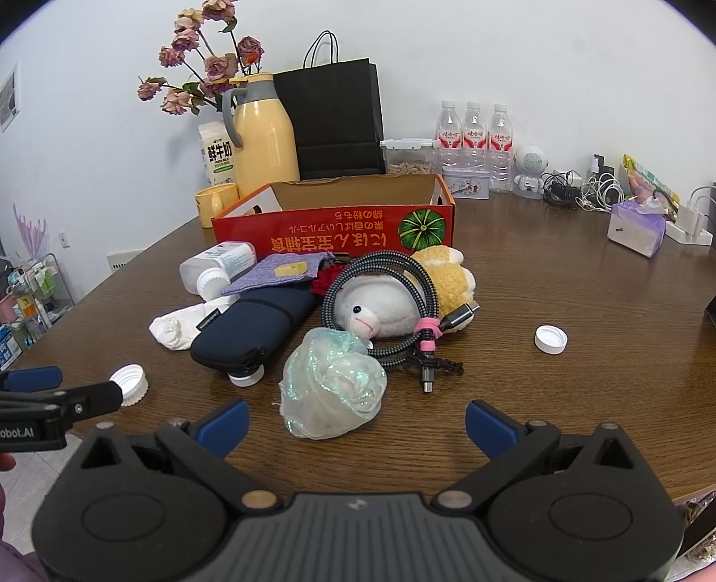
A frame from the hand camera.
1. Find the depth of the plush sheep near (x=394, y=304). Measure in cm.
Measured from the camera, the plush sheep near (x=394, y=304) is 26.1 centimeters away.
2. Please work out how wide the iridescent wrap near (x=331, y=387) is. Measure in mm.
A grasp on the iridescent wrap near (x=331, y=387) requires a jaw opening of about 62 millimeters.
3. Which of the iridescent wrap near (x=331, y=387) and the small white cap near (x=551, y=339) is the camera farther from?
For the iridescent wrap near (x=331, y=387) versus the small white cap near (x=551, y=339), the deeper object is the small white cap.
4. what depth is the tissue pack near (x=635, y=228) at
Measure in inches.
The range from the camera to the tissue pack near (x=635, y=228) is 16.1 inches.
